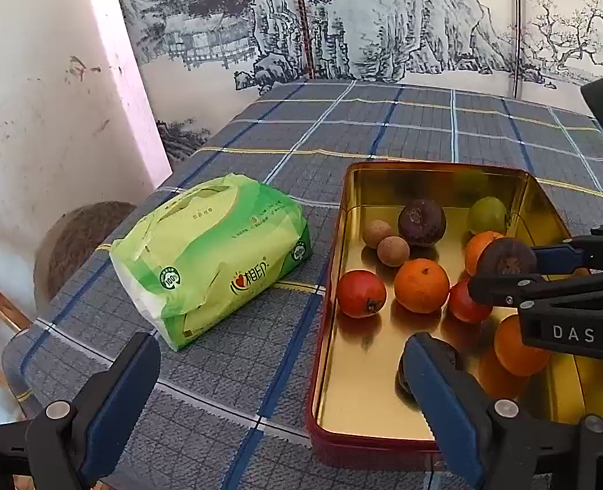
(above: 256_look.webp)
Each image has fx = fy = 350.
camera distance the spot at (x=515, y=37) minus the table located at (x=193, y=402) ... 382 millimeters.
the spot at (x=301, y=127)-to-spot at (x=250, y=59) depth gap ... 258 millimeters.
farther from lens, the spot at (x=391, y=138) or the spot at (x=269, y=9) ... The spot at (x=269, y=9).
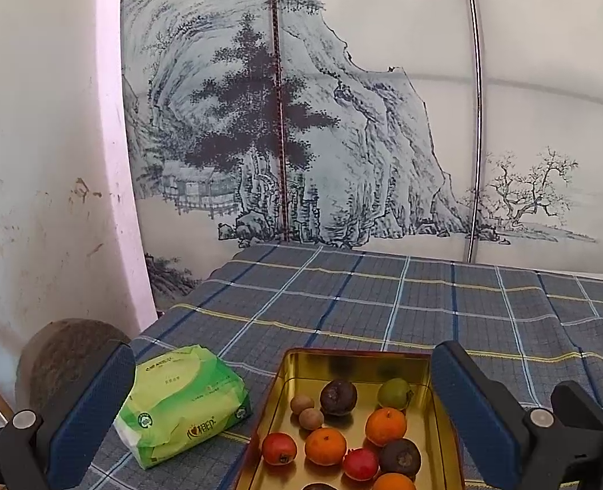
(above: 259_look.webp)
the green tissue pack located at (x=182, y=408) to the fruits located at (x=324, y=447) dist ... 136 millimeters.
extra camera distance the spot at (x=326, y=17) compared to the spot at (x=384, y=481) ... 487 millimeters.
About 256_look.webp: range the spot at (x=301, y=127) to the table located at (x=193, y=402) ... 424 millimeters.
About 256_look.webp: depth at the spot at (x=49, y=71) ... 638 millimeters.
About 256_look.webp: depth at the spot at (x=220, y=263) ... 226 millimeters.
